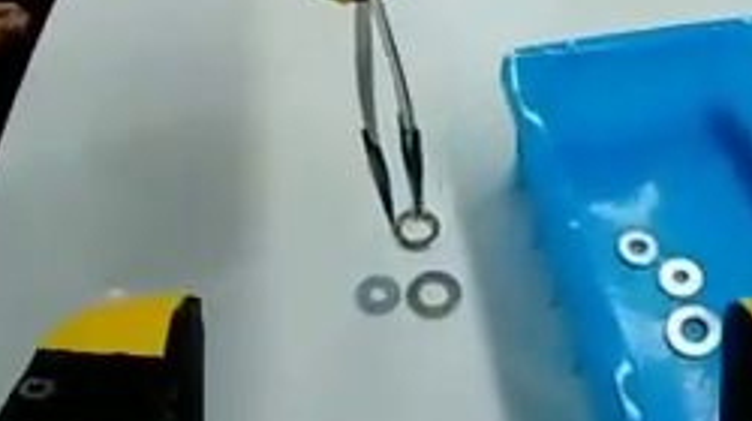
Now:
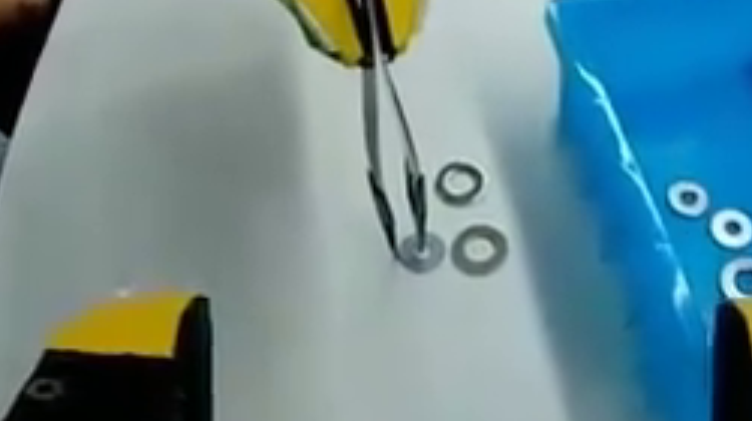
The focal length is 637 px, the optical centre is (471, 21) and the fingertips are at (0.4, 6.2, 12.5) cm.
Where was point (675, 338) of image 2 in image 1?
[619, 385]
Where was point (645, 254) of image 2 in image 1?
[593, 302]
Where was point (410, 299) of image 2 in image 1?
[368, 338]
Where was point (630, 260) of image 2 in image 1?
[579, 307]
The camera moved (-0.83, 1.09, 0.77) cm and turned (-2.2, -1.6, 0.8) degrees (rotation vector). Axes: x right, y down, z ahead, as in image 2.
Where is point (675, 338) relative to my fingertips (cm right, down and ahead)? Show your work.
Same point in image 1: (619, 385)
Lens distortion: too large to triangulate
Depth by eye ≈ 14.3 cm
Right of the camera ≈ 5.2 cm
Down from the camera ≈ 8.1 cm
Offset = (right, down, depth) - fingertips = (5.2, 8.1, 14.3) - (0.4, 6.2, 12.5) = (4.8, 1.9, 1.8) cm
Between the fingers? no
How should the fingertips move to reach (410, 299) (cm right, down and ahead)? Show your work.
Same point in image 1: (368, 338)
Lens distortion: too large to triangulate
Depth by eye ≈ 19.5 cm
Right of the camera ≈ -2.0 cm
Down from the camera ≈ 9.1 cm
Offset = (right, down, depth) - fingertips = (-2.0, 9.1, 19.5) - (0.4, 6.2, 12.5) = (-2.4, 2.9, 7.0) cm
Between the fingers? no
